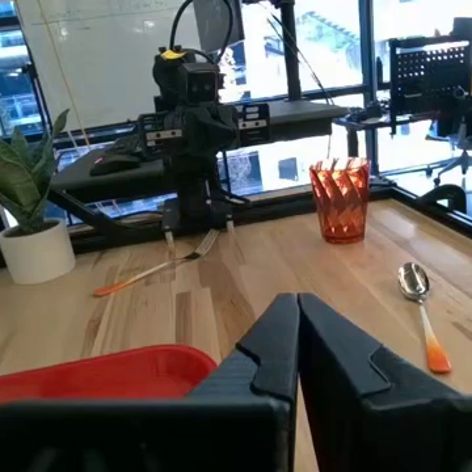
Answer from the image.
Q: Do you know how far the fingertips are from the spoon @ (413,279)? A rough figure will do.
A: 406mm
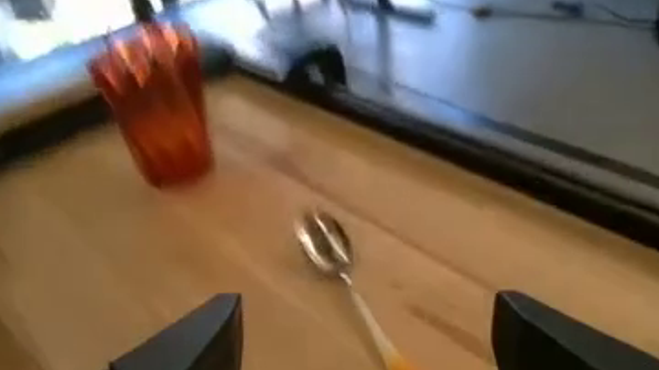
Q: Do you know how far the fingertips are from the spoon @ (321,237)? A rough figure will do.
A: 298mm
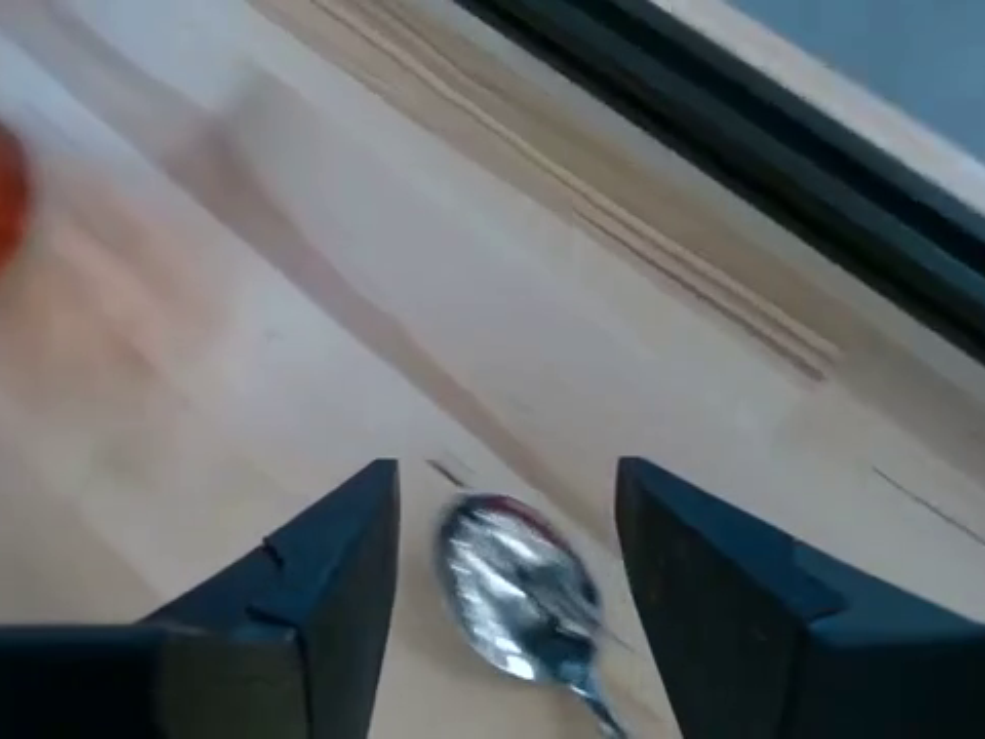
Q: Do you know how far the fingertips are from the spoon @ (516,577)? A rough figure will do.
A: 58mm
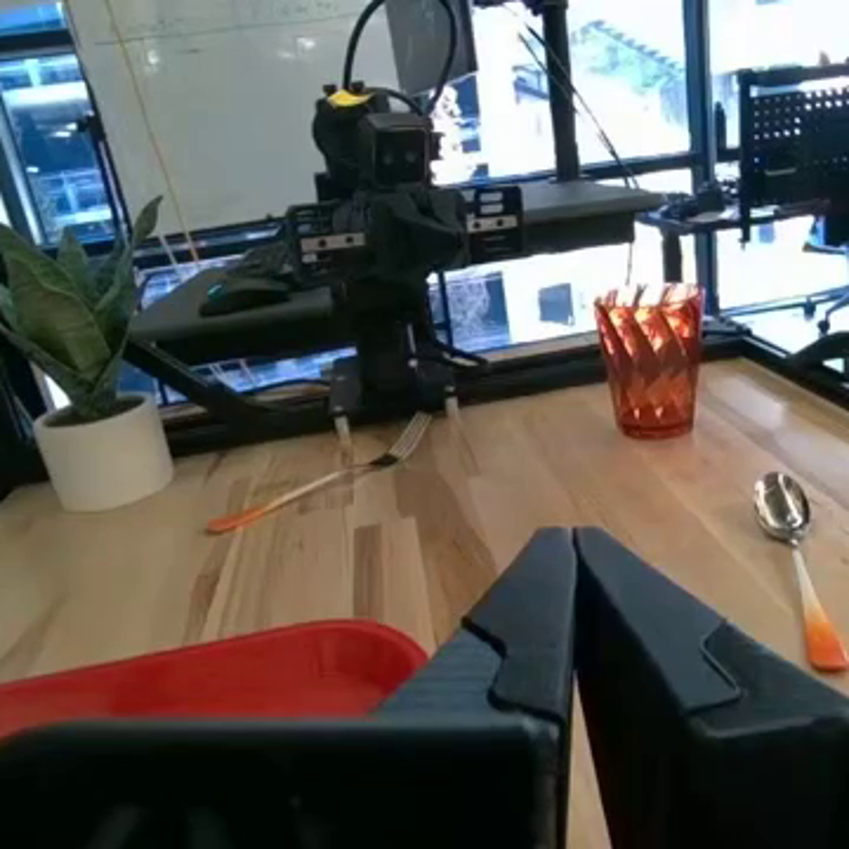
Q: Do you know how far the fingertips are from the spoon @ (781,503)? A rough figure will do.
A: 406mm
